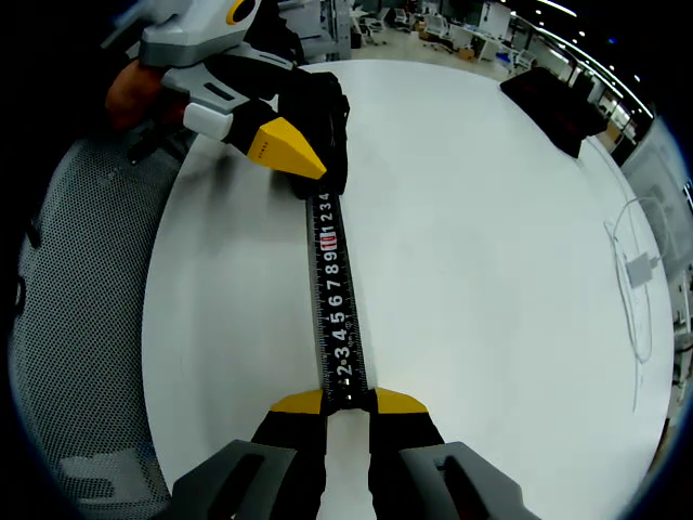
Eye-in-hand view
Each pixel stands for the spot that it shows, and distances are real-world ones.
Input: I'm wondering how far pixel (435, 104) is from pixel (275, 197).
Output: 24.8 cm
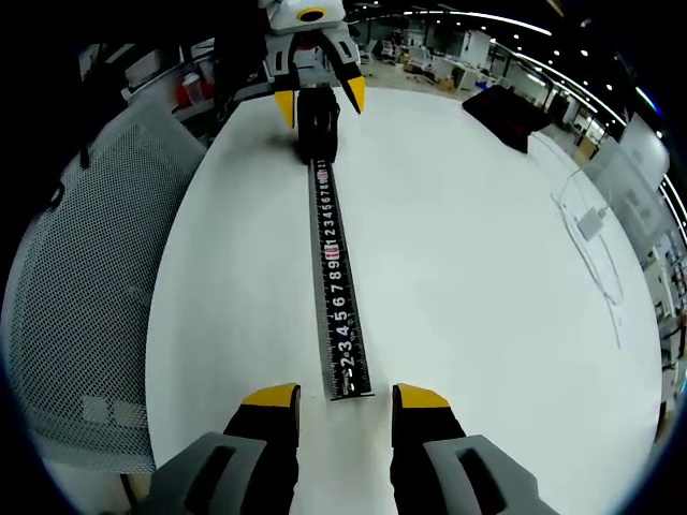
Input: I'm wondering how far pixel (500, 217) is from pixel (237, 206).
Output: 29.7 cm
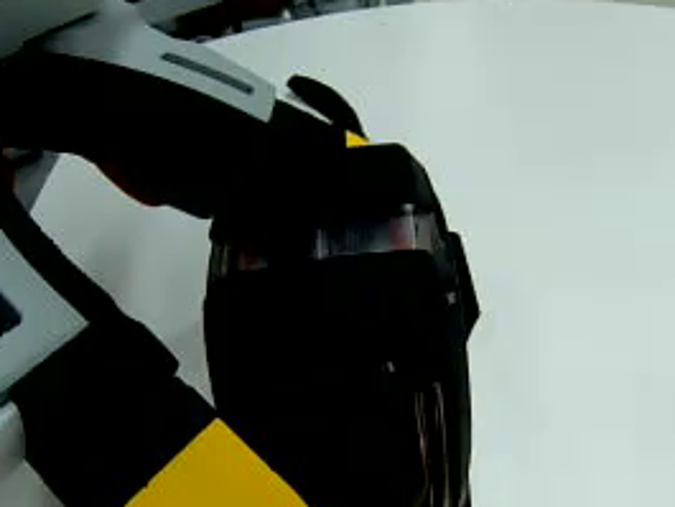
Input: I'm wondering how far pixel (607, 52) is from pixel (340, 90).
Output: 18.2 cm
